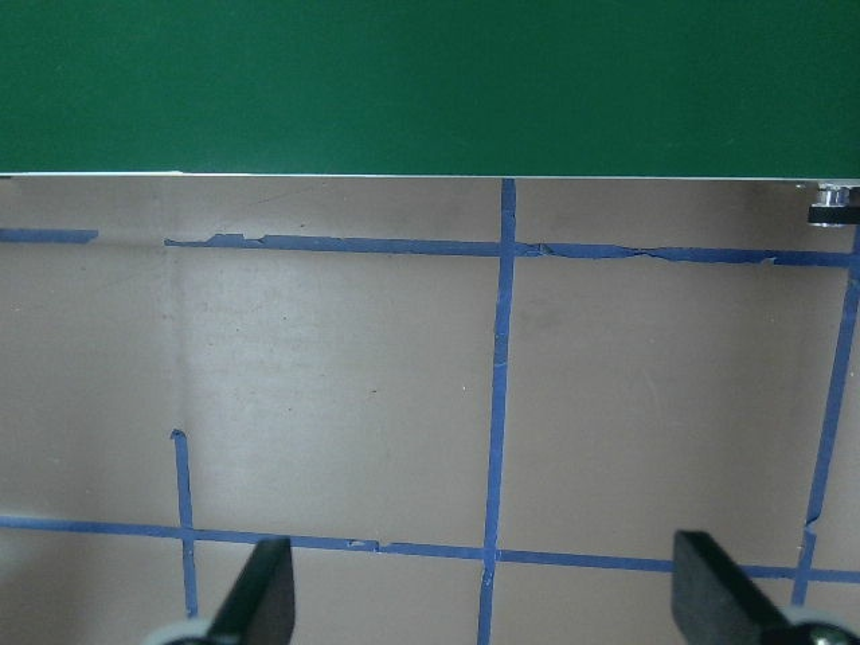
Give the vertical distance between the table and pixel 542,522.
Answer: roughly 0.0 cm
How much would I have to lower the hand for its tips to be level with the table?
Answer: roughly 30.1 cm
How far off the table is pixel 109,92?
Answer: roughly 7.6 cm
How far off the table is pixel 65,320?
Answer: roughly 0.0 cm
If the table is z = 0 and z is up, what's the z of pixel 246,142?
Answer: roughly 7.6 cm
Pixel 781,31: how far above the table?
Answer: roughly 7.2 cm
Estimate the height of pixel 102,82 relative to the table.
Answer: roughly 7.5 cm
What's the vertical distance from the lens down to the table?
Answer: roughly 44.6 cm
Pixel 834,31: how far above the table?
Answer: roughly 7.2 cm
